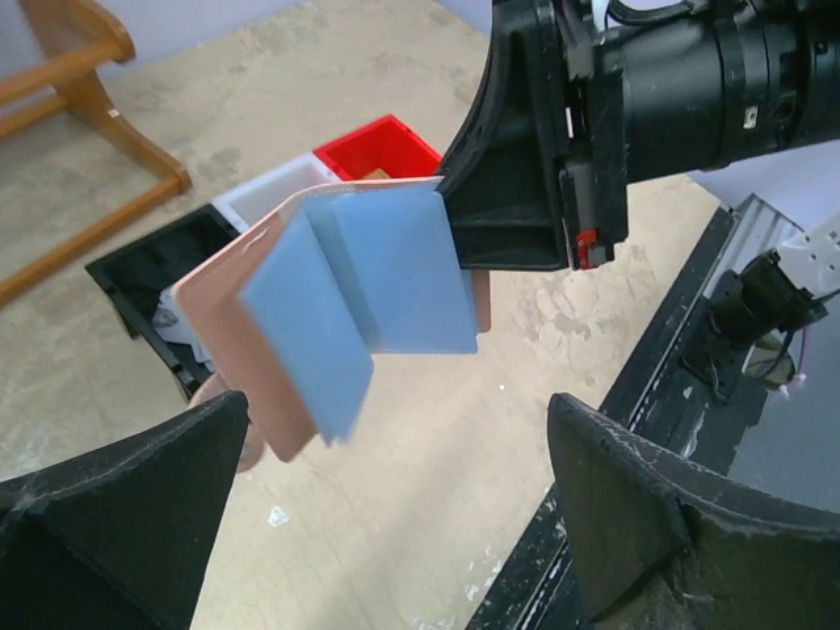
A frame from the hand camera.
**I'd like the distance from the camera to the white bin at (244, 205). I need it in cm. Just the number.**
50.0

